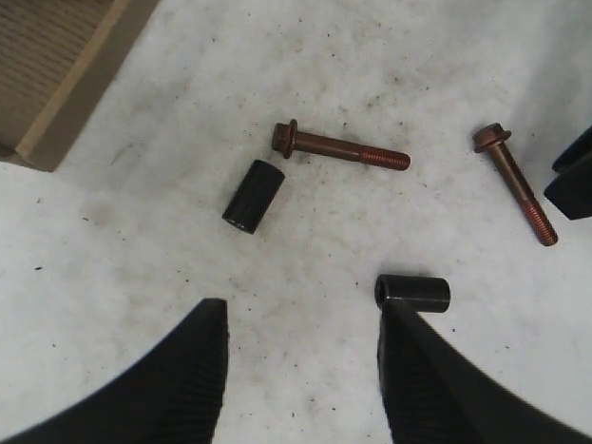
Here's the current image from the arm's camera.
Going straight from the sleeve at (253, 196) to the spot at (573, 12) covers 0.222 m.
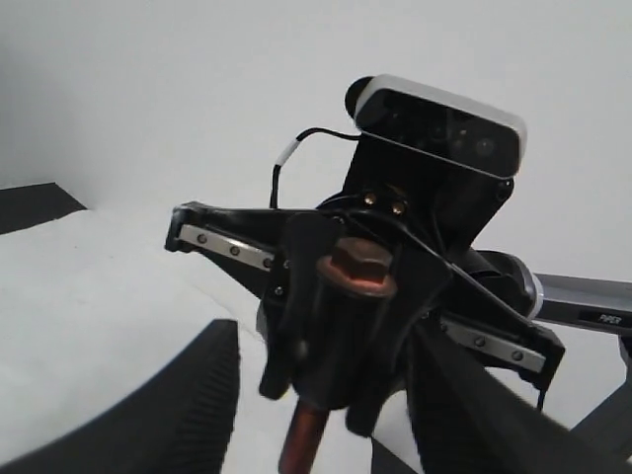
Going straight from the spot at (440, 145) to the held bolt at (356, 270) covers 0.110 m.
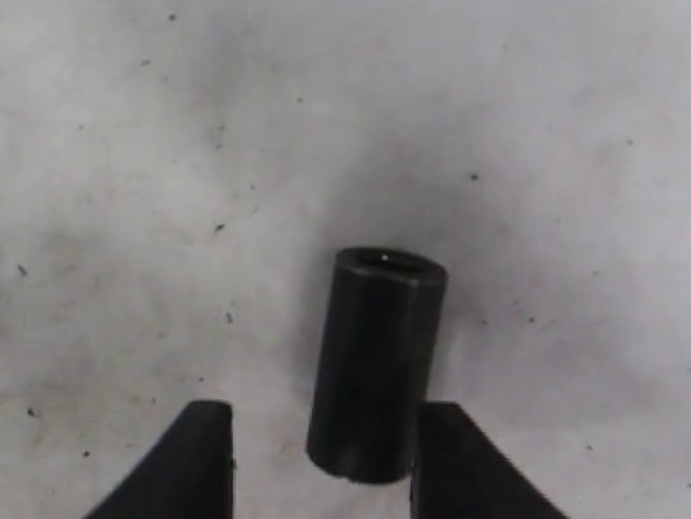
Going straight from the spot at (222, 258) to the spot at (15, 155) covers 0.044 m.
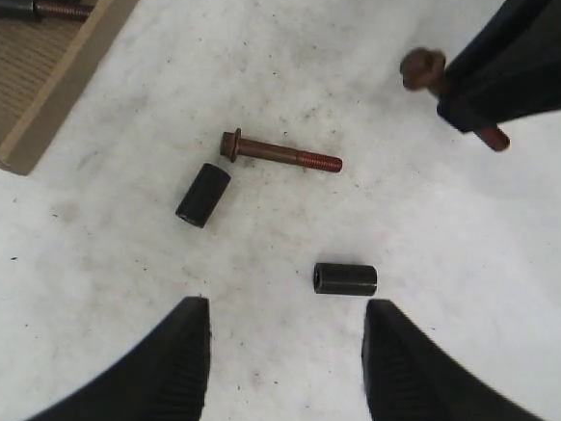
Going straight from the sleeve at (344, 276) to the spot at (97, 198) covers 0.144 m.
